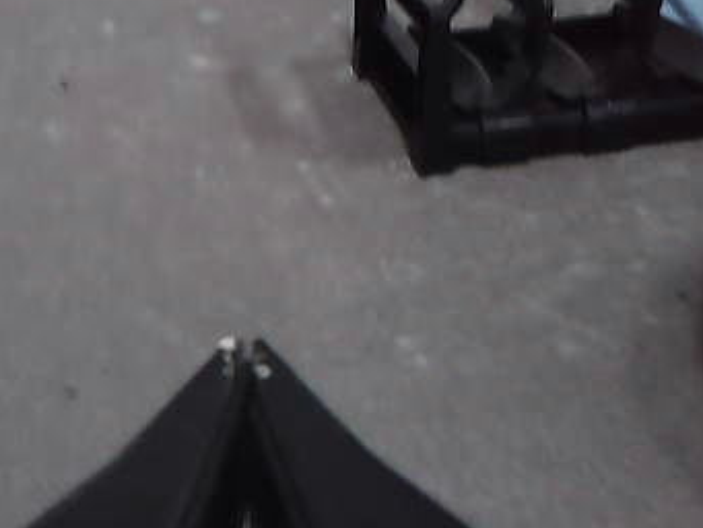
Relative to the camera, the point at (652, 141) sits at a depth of 18 in.
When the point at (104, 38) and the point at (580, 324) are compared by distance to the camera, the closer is the point at (580, 324).
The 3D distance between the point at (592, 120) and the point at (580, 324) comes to 5 in.
